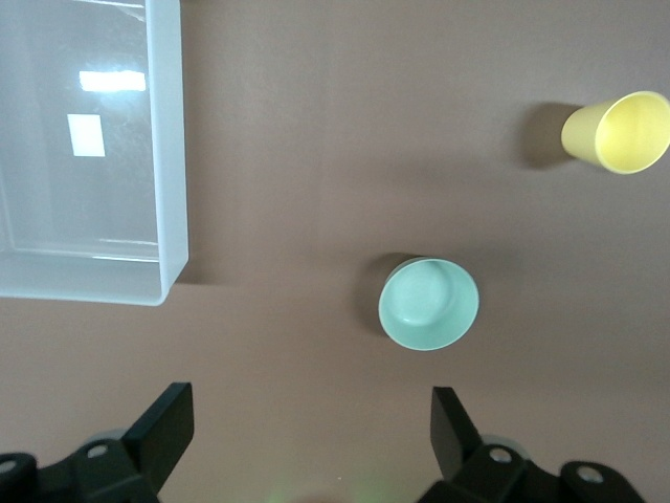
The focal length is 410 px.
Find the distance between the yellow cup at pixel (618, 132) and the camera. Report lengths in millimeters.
448 millimeters
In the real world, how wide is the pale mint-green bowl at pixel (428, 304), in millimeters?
120 millimeters
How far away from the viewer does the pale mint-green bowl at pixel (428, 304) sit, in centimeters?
52.7 centimeters
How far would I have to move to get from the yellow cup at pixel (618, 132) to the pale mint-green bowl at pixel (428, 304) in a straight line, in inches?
11.4 inches
